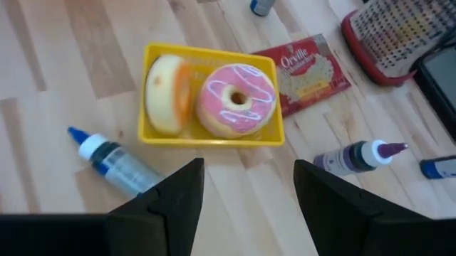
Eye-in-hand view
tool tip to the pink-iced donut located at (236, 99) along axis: 0.161m
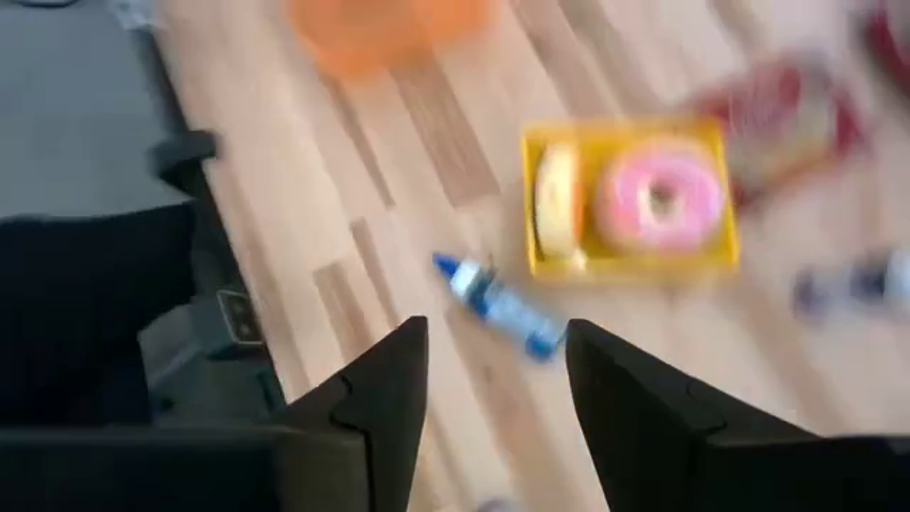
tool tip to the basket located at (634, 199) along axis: 0.232m
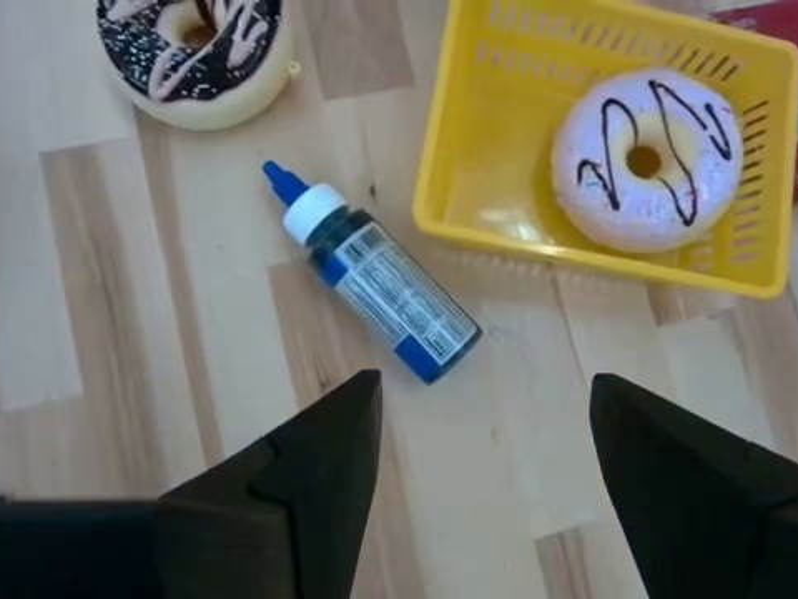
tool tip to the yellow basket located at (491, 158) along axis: 0.181m
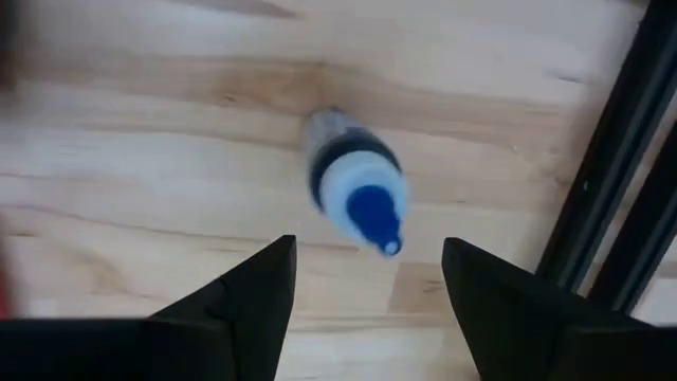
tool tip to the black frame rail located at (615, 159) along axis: 0.115m
